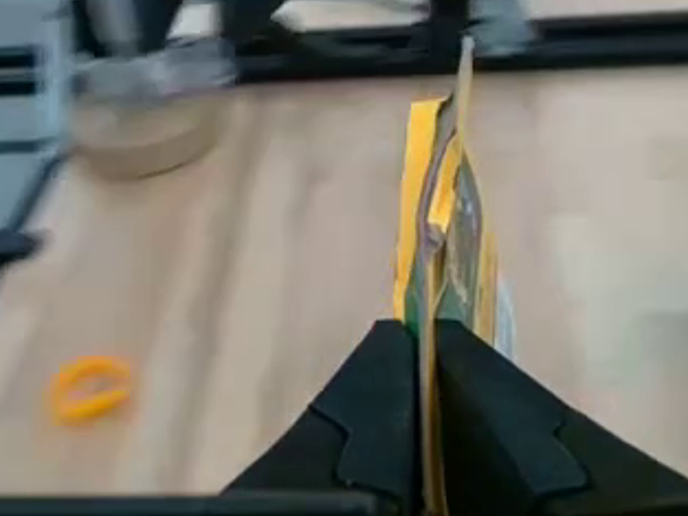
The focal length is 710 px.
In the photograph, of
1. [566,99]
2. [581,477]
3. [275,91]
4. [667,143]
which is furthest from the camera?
[275,91]

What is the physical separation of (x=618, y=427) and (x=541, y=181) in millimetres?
226

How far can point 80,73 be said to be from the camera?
2.111 ft

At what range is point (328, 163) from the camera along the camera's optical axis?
618 millimetres

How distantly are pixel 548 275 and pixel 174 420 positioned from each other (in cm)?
27.1

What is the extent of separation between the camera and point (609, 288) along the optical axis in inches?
19.28

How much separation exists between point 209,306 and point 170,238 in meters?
0.09

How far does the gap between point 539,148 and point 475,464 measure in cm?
56.4

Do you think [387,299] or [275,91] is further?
[275,91]

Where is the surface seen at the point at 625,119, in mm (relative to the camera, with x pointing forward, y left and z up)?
(624, -249, 123)

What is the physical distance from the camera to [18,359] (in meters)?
0.49

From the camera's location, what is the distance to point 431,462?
0.09m

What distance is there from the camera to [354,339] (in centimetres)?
47.9

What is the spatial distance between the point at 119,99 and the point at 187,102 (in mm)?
65

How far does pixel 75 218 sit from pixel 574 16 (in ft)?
1.76

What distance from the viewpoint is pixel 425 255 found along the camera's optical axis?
109mm

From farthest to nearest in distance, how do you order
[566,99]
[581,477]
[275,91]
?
[275,91], [566,99], [581,477]

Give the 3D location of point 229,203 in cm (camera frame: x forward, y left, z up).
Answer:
(59.4, 9.5, 4.6)

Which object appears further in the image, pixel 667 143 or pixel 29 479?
pixel 667 143

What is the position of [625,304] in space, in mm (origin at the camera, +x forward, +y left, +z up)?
(479, -189, -31)

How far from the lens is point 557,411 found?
75mm

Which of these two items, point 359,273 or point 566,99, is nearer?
point 359,273

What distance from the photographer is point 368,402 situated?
7.7 cm
